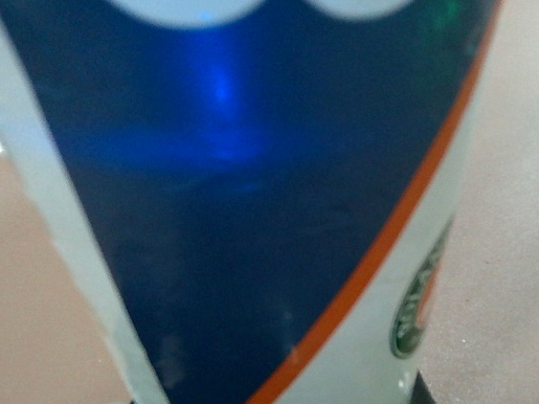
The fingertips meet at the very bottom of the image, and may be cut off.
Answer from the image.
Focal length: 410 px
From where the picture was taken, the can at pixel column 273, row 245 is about 3.5 inches away.
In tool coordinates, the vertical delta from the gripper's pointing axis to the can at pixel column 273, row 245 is 2.6 inches up.
